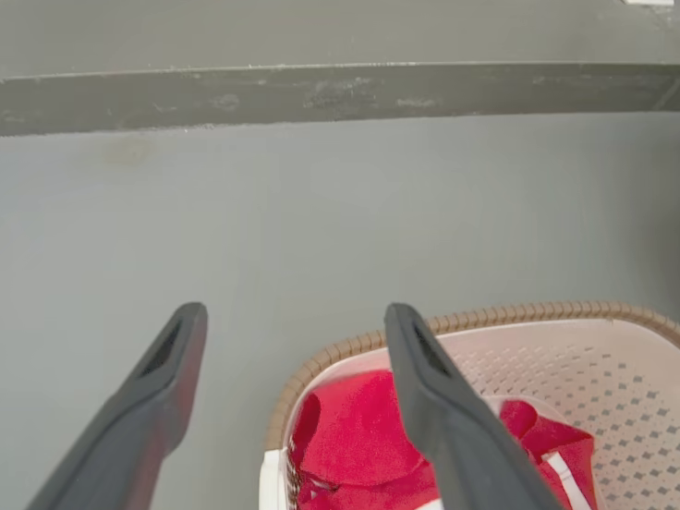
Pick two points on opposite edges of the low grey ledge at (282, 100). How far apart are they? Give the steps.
Real span ≈ 6.0 cm
Edges: (281, 67), (283, 121)
Apparent span = √((283 - 281)² + (121 - 67)²) = 54 px
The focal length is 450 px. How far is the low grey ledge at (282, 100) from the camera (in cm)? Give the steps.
Depth = focal length · real span / apparent span = 450 · 6.0 / 54 = 50.0 cm
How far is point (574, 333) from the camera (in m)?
0.298
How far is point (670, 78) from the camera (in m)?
0.521
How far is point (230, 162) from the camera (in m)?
0.508
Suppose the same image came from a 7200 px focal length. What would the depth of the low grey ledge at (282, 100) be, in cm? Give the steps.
Depth = focal length · real span / apparent span = 7200 · 6.0 / 54 = 800.0 cm
